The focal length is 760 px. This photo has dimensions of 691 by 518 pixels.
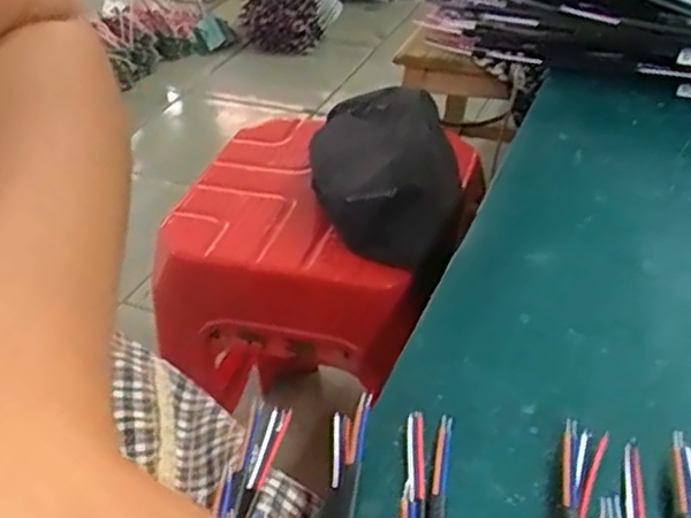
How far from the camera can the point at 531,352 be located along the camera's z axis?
0.25 metres

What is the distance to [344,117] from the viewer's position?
0.79 metres

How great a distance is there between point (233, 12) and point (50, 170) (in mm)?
2251

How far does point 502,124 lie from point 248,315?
591mm

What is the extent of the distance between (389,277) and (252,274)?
12.6 cm

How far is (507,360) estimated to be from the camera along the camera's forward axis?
0.25 metres

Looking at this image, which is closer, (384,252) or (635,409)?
(635,409)

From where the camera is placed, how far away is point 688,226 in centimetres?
30.0

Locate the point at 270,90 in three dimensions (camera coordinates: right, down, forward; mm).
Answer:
(-207, -462, 2074)

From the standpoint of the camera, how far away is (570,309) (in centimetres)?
26.8

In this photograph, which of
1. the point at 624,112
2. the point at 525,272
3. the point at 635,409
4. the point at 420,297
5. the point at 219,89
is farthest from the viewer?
the point at 219,89

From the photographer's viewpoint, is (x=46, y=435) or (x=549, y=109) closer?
(x=46, y=435)

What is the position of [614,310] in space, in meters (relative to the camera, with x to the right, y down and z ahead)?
(0.093, 0.018, 0.266)

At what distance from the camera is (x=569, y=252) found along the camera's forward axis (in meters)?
0.29

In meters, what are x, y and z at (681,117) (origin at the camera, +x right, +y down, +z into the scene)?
(0.162, -0.068, 0.373)

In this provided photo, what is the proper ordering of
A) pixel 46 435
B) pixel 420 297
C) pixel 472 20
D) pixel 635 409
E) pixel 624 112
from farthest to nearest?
pixel 472 20, pixel 420 297, pixel 624 112, pixel 635 409, pixel 46 435

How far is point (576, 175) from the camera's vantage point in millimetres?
343

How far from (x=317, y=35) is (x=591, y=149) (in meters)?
1.98

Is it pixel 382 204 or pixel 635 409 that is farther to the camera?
pixel 382 204

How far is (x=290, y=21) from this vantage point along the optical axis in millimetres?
2220

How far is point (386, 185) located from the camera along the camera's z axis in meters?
0.67

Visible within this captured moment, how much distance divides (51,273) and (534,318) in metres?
0.16

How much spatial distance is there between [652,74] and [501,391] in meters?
0.23
